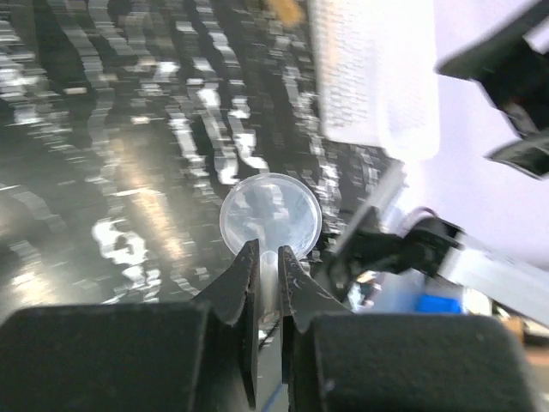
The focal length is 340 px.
From the viewpoint of this photo, the spot at pixel (325,61) is 47.0 centimeters away.
The camera sees the spot at pixel (175,169) at a depth of 28.6 centimeters.
The z-distance from the camera to the spot at pixel (190,164) is 29.7 centimeters.
The depth of the spot at pixel (259,158) is 37.1 centimeters.
Between the spot at pixel (240,262) and the spot at pixel (106,54), the one more in the foreground is the spot at pixel (240,262).
